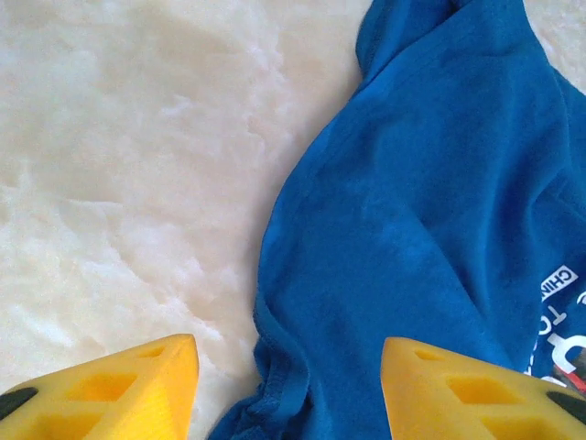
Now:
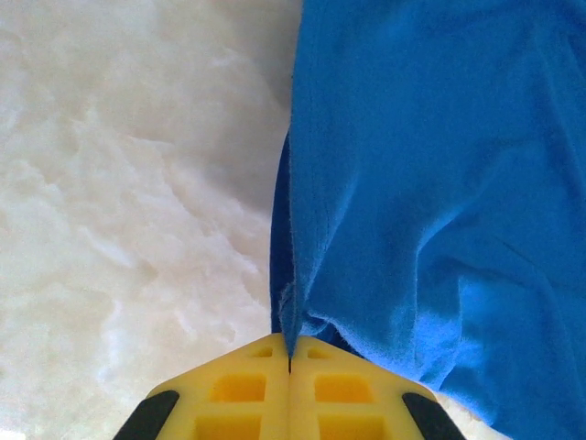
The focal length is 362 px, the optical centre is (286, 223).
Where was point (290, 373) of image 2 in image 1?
on the gripper
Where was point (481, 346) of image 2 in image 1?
hidden
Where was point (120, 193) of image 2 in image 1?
[59, 264]
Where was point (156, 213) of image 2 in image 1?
[101, 282]
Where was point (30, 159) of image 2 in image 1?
out of view
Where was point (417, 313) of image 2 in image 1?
hidden
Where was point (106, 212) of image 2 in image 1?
[43, 286]
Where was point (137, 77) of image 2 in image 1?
[78, 134]
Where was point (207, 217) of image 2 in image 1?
[161, 282]
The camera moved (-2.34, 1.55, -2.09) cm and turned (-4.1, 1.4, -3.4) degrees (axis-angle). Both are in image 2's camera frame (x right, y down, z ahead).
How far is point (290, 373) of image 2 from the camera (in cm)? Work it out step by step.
Same point in image 1: it moves with the camera, so can't triangulate
Depth ≈ 7.1 cm
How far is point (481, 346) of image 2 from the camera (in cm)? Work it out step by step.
Same point in image 1: hidden, so can't triangulate
Depth ≈ 25.7 cm
